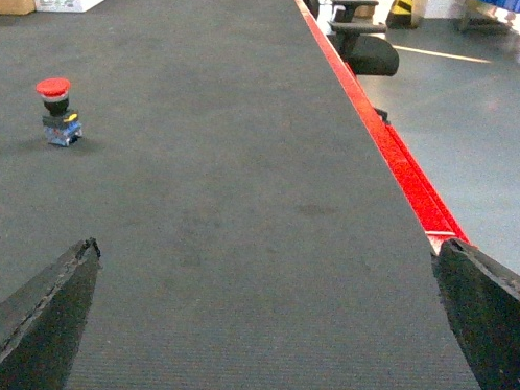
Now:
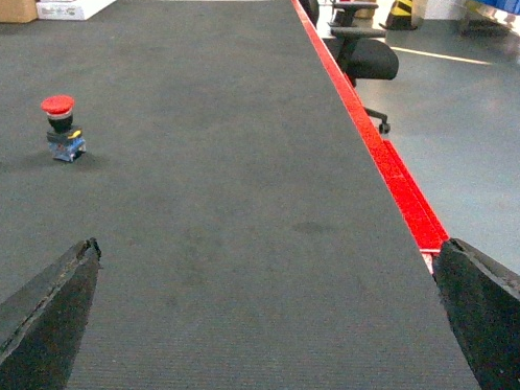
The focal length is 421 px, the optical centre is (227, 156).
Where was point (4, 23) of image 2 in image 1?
[2, 15]
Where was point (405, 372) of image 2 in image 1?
[412, 352]
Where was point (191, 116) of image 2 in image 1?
[190, 103]
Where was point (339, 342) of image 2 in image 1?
[343, 322]
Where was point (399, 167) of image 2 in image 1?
[403, 152]
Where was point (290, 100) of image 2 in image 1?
[291, 88]
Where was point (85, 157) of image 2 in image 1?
[81, 141]
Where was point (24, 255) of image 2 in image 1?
[17, 236]
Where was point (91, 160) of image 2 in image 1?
[87, 144]
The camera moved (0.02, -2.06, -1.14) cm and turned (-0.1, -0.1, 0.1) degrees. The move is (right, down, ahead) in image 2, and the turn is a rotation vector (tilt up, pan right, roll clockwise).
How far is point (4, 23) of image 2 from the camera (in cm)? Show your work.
Same point in image 1: (2, 15)
Lens distortion: small
Corrected for the turn = (2, 15) rotated by (0.1, 0.1, -0.1) degrees = (3, 15)
Disparity in y = 15 - 23 = -8 px, too small to triangulate
Estimated depth ~ 113.7 cm
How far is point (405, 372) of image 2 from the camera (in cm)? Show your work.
Same point in image 1: (412, 352)
Lens distortion: small
Corrected for the turn = (412, 352) rotated by (0.1, 0.1, -0.1) degrees = (413, 351)
Disparity in y = 351 - 372 = -21 px
Pixels from centre = 351 - 156 = 195 px
Depth = (focal length * move down - pixels from centre * move ahead) / disparity = (421 * (-2.06) - 195 * (-1.14)) / (-21) = (-867.26 - (-222.3)) / (-21) = -644.96 / (-21) = 30.7 cm
